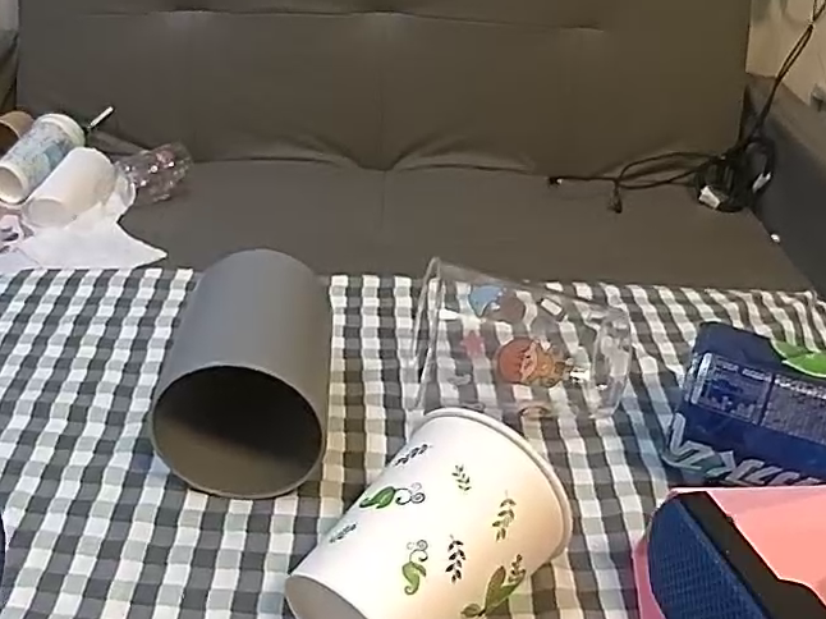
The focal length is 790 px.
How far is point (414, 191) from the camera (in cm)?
108.4
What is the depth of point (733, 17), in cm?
106.4
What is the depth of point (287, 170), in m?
1.133
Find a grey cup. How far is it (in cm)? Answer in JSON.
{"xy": [235, 421], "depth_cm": 35.1}
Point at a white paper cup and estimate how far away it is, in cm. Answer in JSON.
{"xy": [469, 507], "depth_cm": 23.8}
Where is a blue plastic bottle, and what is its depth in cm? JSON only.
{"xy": [769, 415], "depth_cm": 28.8}
